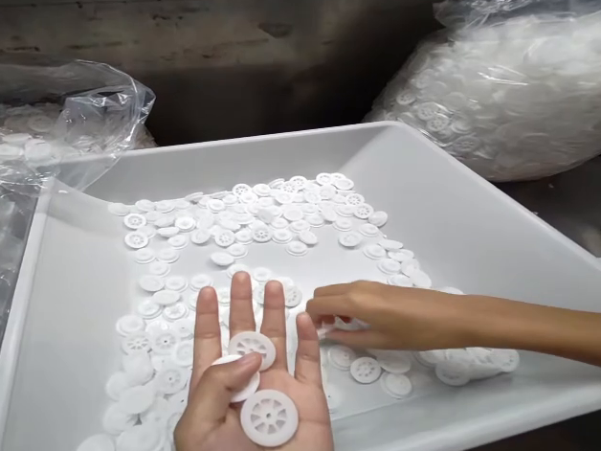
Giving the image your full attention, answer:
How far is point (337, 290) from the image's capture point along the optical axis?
27.2 centimetres

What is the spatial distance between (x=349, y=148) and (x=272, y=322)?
0.362 m

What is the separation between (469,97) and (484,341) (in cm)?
34.8

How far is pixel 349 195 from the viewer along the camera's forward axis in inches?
18.28

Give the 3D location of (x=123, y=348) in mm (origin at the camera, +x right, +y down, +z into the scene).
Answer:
(-162, 149, 255)

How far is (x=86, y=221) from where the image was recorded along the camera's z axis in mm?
312

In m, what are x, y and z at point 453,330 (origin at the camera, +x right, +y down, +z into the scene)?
(0.099, 0.094, 0.232)

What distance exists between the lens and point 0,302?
8.13 inches

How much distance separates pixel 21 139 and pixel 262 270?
340mm

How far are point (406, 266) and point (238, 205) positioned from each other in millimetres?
231

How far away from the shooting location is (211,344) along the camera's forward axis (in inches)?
7.02

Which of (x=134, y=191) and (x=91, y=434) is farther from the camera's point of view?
(x=134, y=191)

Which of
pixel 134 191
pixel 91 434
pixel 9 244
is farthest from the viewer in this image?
pixel 134 191

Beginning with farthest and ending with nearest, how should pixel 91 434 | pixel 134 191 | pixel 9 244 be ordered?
pixel 134 191 → pixel 9 244 → pixel 91 434

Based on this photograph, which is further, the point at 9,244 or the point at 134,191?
the point at 134,191

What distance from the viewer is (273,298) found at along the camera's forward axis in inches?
7.36

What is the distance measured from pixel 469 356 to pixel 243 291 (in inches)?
9.92

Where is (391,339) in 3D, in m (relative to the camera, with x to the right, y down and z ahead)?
(0.064, 0.112, 0.246)

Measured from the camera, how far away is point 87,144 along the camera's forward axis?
32.6 cm

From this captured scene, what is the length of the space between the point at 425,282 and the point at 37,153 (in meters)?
0.484

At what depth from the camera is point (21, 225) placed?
0.256 metres

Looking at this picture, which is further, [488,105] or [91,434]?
[488,105]

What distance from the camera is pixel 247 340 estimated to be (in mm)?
173
